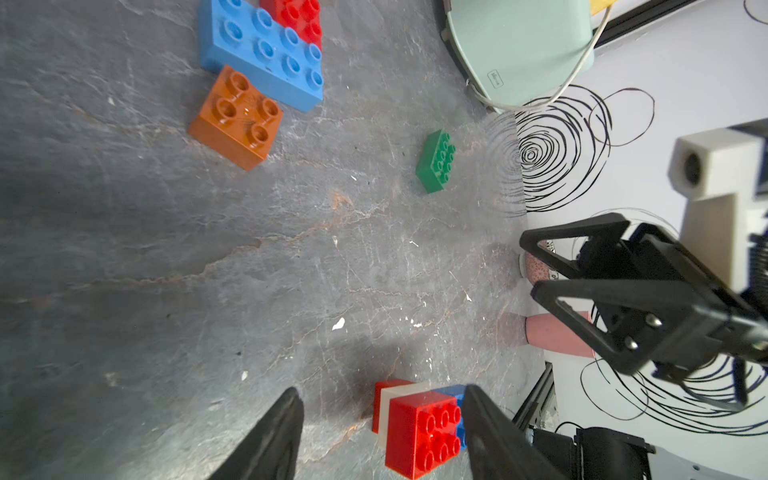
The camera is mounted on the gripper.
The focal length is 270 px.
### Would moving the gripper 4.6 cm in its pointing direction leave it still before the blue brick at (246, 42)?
yes

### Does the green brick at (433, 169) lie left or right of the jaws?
right

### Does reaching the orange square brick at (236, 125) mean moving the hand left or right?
left

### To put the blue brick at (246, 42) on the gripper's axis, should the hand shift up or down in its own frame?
up

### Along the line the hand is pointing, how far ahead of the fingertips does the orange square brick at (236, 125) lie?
7.5 cm

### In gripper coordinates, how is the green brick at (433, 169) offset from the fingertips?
right by 5.5 cm; up by 2.6 cm; forward by 22.0 cm

